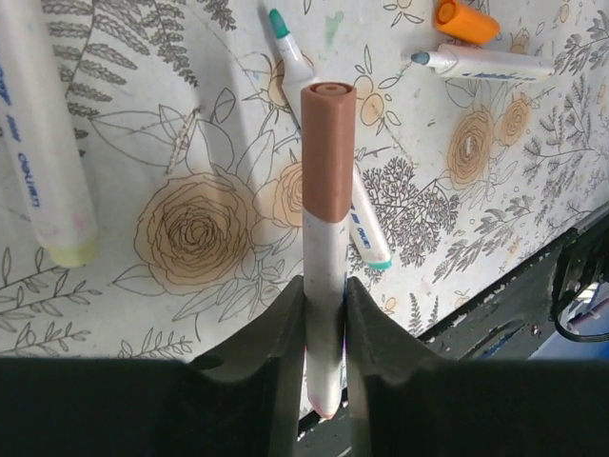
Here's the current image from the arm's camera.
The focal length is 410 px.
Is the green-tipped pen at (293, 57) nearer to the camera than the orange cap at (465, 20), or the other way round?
The green-tipped pen
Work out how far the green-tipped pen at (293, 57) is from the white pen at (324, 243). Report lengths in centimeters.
5.9cm
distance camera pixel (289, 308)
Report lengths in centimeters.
10.8cm
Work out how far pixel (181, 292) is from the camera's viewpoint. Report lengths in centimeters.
13.6cm
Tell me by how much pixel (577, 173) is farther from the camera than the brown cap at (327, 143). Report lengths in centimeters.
21.9cm
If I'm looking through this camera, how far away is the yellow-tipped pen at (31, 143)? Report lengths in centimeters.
9.3cm
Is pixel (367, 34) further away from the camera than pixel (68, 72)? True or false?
True
